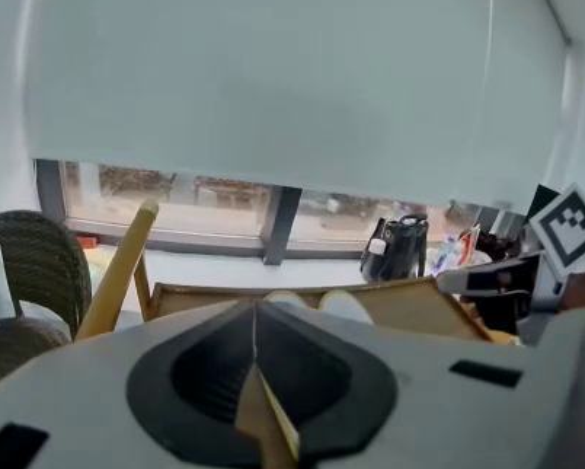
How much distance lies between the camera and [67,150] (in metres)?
0.398

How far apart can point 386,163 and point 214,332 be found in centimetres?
82.8

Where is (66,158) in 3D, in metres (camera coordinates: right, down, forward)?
(-0.654, -0.199, 0.408)

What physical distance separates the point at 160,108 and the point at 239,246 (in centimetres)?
59.0

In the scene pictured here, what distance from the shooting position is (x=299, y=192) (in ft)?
2.512

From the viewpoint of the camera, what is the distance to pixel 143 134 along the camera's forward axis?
46.0 cm

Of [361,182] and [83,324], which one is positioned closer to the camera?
[83,324]

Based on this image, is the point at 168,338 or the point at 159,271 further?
the point at 159,271

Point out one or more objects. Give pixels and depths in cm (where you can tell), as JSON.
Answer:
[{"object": "big pale roller blind", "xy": [281, 9], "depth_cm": 39.6}, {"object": "low glass window strip", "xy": [223, 198]}]

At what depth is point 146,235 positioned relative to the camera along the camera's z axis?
24.0 centimetres

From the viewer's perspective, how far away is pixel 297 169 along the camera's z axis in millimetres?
661

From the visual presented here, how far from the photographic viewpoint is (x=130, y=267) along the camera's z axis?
193mm

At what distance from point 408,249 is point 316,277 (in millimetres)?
395

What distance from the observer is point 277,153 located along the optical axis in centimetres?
61.3

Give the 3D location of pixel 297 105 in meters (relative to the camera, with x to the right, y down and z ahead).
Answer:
(0.025, -0.359, 0.555)

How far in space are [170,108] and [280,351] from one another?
59.8 centimetres

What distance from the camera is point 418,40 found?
548 mm

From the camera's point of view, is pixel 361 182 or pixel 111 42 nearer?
pixel 111 42
